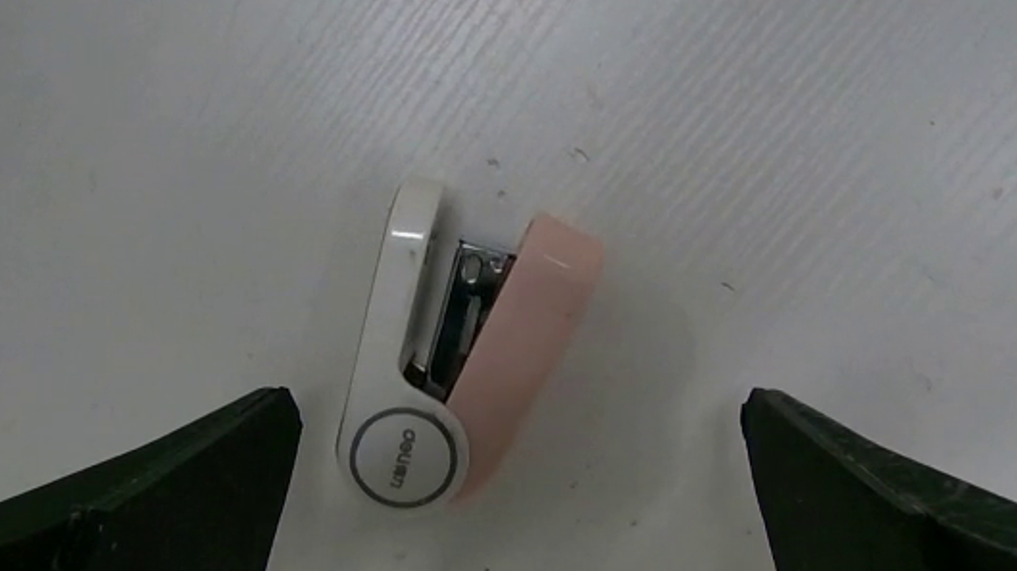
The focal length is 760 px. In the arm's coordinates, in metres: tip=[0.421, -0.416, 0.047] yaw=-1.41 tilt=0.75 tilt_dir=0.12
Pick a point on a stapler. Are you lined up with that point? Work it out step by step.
Stapler: pixel (439, 406)
Going straight down, the gripper lands at: (520, 403)
Error right in the image ≈ -0.015 m
Error up in the image ≈ 0.000 m
Image right, in the arm's axes = (cos(yaw), sin(yaw)) = (cos(-1.41), sin(-1.41)) = (0.160, -0.987)
Image up, in the arm's axes = (-sin(yaw), cos(yaw)) = (0.987, 0.160)
Move = error right × image right + error up × image up = -0.015 × (0.160, -0.987) + 0.000 × (0.987, 0.160) = (-0.002, 0.015) m
New position = tip + move = (0.421, -0.416) + (-0.002, 0.015) = (0.419, -0.401) m
Length of the move = √((-0.002)² + 0.015²) = 0.015 m
Lined up (within 0.02 m)? 0.015 < 0.02, so yes
